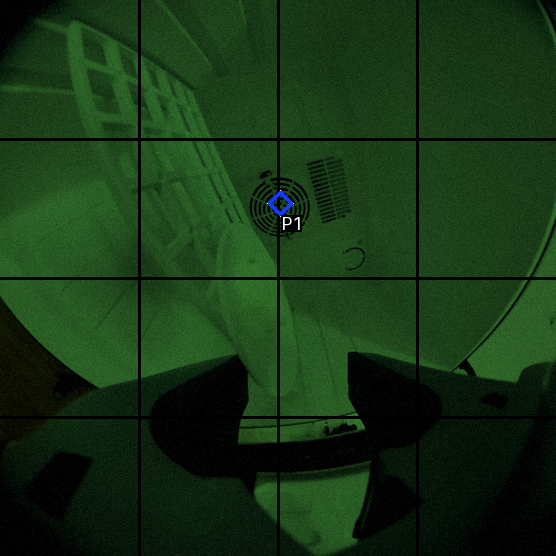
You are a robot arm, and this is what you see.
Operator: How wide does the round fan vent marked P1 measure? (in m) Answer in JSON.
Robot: {"result_m": 0.092}
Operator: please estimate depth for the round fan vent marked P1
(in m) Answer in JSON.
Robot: {"result_m": 0.232}
